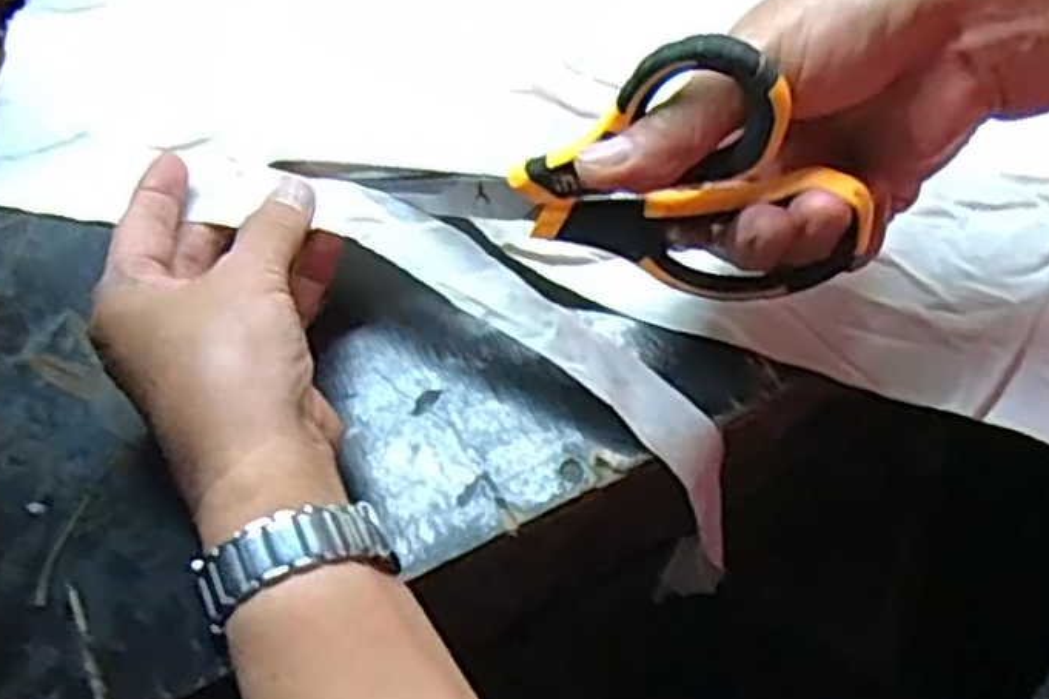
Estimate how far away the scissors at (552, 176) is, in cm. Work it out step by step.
Edges: (277, 165), (875, 236)
Actual span across the view ≈ 18.9 cm
Span in the image = √((875 - 277)² + (236 - 165)²) = 602 px
Focal length ≈ 1050 px
Depth = focal length × actual span / span in the image = 1050 × 18.9 / 602 = 33.0 cm
